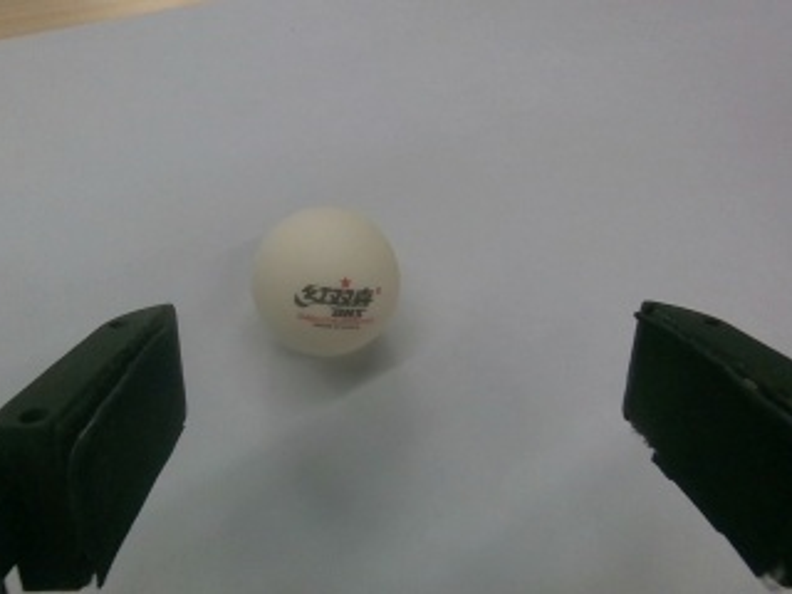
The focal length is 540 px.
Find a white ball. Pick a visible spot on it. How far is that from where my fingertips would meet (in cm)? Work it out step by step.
Where the fingertips would meet: pixel (397, 333), depth ≈ 11.4 cm
White ball: pixel (322, 266), depth ≈ 12.8 cm
Ahead = object depth - fingertip depth = 12.8 - 11.4 = 1.4 cm
Right of the fingertips ≈ -1.6 cm
Down from the fingertips ≈ -1.5 cm
Distance = √(ahead² + right² + down²) = √(1.4² + (-1.6)² + (-1.5)²) = 2.6 cm
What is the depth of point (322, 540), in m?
0.13
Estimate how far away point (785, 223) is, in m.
0.20
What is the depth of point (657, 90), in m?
0.24
